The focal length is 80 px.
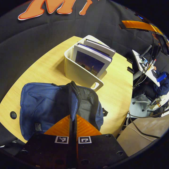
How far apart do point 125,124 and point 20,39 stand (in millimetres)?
837

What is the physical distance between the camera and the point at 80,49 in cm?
27.7

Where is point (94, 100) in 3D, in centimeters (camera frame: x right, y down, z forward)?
(5.6, 9.5, 38.9)

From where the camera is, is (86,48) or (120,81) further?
(120,81)

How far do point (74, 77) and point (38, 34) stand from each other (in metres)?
0.360

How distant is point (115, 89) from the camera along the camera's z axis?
0.512m

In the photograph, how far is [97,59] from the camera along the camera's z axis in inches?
11.21

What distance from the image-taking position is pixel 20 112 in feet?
0.640

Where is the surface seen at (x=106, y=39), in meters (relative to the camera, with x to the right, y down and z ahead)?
(0.420, -0.860, 1.033)

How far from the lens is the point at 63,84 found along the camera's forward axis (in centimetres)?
43.6

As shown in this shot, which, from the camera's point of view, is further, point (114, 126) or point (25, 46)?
point (114, 126)

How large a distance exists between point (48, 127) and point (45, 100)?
0.423 feet

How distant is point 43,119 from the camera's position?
0.231 metres

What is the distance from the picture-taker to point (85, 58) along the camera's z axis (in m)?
0.308

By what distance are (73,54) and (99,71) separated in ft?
0.484

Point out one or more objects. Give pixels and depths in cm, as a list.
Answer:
- wooden table [43,68]: 44.3 cm
- white bookshelf [80,74]: 37.2 cm

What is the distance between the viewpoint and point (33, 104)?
0.786 ft

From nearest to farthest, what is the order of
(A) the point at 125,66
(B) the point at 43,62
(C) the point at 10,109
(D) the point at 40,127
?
(D) the point at 40,127 < (C) the point at 10,109 < (B) the point at 43,62 < (A) the point at 125,66
